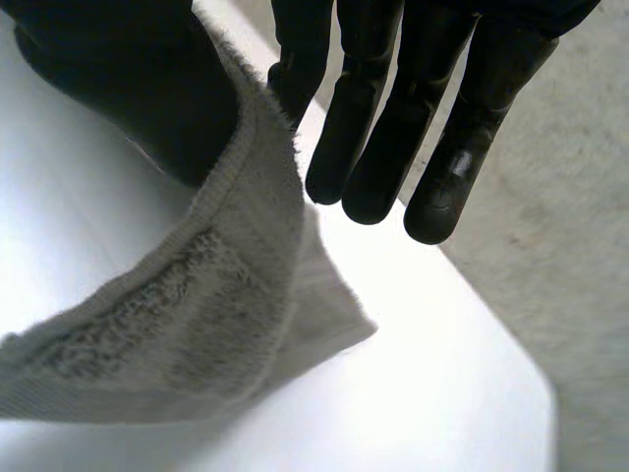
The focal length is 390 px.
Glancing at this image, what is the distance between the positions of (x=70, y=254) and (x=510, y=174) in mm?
609

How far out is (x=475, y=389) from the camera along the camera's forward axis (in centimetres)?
49.4

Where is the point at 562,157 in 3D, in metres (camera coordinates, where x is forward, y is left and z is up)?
(0.575, -0.377, 0.112)

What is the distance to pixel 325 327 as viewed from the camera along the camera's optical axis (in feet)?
1.277

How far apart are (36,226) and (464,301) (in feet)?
1.921

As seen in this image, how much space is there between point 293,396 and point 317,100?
0.596 meters

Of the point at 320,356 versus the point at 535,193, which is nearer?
the point at 320,356

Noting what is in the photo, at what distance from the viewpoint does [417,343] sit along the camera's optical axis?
472 mm

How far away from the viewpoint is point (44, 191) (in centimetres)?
29.3

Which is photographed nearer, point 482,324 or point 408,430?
point 408,430

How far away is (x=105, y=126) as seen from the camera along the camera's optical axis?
1.206 feet

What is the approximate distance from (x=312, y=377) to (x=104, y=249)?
0.669 ft

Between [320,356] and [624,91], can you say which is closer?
[320,356]

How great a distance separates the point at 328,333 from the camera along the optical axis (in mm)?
387

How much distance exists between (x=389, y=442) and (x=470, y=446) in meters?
0.129

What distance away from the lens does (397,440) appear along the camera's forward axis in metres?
0.368

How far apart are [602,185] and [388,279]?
348mm

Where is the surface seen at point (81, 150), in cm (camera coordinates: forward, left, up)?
(33.4, 20.0, 7.1)

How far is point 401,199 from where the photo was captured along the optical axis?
2.369 feet

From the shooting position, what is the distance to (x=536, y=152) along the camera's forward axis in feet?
1.943

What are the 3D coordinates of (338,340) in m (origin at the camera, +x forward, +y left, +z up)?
(0.391, -0.028, -0.109)
